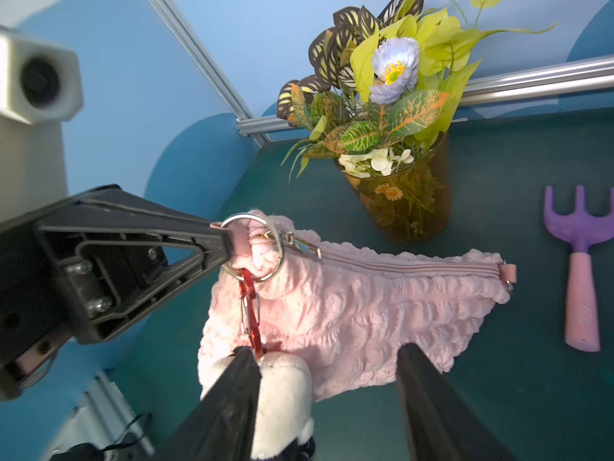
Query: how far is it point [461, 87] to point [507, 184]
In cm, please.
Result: 22.9 cm.
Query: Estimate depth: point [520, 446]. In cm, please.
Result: 26.1 cm.
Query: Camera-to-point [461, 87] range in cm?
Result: 26.4 cm.
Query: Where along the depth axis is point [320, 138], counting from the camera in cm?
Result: 32.4 cm.
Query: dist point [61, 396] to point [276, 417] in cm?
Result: 69.7 cm.
